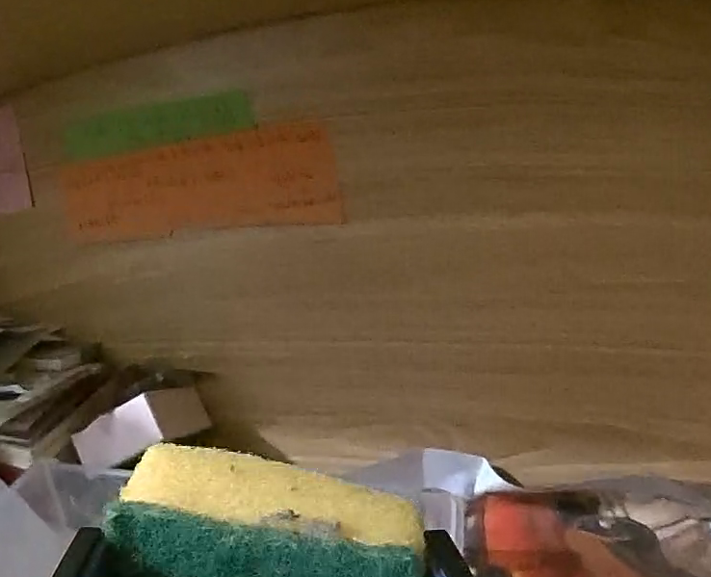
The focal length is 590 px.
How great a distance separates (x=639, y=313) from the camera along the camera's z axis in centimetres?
33.8

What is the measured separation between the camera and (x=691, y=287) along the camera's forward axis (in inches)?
12.78

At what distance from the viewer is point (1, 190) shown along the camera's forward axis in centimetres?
40.7

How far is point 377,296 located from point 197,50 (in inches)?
7.61

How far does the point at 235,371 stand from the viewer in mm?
410

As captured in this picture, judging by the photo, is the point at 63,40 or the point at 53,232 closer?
the point at 63,40

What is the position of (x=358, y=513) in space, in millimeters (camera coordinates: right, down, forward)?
(1, 44, 113)

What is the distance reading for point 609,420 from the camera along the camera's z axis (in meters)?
0.360

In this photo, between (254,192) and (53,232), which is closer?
(254,192)

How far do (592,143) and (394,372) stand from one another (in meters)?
0.191

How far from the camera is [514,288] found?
13.88 inches

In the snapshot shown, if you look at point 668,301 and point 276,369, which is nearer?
point 668,301

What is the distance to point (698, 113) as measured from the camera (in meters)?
0.296

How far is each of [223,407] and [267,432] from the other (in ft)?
0.120

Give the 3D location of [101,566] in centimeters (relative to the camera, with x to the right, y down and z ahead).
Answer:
(-4.6, 5.0, 9.3)

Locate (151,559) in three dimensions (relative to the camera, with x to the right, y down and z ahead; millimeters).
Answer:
(-38, 51, 100)

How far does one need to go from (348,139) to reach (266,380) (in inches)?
6.83

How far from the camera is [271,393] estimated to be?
0.408 meters

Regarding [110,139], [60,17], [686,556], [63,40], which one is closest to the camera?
[60,17]

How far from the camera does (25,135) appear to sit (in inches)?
15.35

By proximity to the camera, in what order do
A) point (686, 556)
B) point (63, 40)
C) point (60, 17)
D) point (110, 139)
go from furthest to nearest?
point (110, 139)
point (686, 556)
point (63, 40)
point (60, 17)

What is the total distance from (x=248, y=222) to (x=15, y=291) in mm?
216

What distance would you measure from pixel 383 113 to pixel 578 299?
157mm
